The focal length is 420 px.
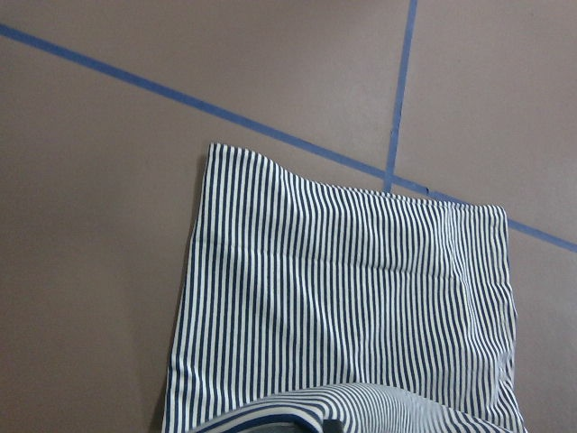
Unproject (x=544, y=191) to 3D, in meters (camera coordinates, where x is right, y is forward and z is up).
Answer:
(0.314, 0.515, 0.034)

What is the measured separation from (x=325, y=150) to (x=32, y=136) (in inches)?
10.35

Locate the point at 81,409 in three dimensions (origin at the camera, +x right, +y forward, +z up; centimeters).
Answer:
(-15.3, 30.8, -14.1)

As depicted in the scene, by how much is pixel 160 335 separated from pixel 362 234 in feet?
0.674

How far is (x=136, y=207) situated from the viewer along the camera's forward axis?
0.356 meters

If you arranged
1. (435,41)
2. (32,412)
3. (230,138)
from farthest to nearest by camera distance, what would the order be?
(435,41) → (230,138) → (32,412)

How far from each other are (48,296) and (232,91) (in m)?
0.242

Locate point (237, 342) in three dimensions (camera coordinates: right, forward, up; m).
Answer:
(-0.043, 0.354, -0.104)

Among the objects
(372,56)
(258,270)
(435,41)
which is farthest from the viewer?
(435,41)

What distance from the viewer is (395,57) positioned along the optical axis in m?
0.490

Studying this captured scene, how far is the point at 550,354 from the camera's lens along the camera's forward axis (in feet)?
1.497

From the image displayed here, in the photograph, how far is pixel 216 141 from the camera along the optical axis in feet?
1.293

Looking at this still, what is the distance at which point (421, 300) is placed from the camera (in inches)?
16.36

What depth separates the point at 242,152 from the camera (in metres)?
0.389

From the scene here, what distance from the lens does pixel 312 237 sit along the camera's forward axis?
0.394m

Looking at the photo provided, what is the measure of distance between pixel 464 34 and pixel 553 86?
14.9 centimetres

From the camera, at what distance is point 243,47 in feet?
1.404

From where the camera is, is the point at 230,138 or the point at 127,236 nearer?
the point at 127,236

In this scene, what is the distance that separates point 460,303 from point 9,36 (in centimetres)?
48.6

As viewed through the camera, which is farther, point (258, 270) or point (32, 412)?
point (258, 270)

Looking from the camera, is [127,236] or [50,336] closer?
[50,336]

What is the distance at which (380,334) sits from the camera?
0.395m
